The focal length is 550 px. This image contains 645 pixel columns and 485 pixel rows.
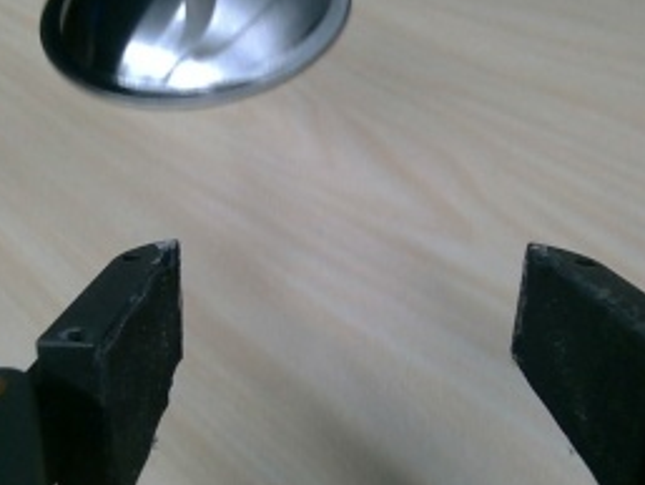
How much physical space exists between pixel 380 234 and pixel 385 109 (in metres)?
0.061

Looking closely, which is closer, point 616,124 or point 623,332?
point 623,332

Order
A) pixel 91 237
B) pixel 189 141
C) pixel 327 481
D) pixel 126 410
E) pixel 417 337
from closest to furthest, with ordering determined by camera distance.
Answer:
pixel 126 410, pixel 327 481, pixel 417 337, pixel 91 237, pixel 189 141

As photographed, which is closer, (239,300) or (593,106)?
(239,300)

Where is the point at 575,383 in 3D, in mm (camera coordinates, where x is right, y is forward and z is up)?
(38, 84, -21)

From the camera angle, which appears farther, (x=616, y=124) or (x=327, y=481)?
(x=616, y=124)

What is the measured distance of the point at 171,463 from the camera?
0.149 metres

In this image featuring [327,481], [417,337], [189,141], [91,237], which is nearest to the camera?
[327,481]

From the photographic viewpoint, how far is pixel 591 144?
209 millimetres

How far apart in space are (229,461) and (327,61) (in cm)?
16.6

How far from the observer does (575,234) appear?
0.616 ft

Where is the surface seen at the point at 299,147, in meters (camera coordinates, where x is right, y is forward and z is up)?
(-0.009, 0.211, 0.037)

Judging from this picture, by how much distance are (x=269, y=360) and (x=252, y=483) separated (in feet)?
0.114

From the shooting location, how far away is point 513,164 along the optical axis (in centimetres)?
20.4

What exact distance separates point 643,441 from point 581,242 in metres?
0.126

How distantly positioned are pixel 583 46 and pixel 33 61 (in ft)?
0.798

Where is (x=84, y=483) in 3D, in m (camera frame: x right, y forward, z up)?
(-0.029, 0.066, -0.030)

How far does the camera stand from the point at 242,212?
195 mm

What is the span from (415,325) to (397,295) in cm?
1.1

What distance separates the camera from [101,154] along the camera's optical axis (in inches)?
8.27

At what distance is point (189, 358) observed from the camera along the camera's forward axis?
165 millimetres

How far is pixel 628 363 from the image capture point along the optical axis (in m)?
0.073

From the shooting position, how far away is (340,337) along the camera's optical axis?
16.9cm
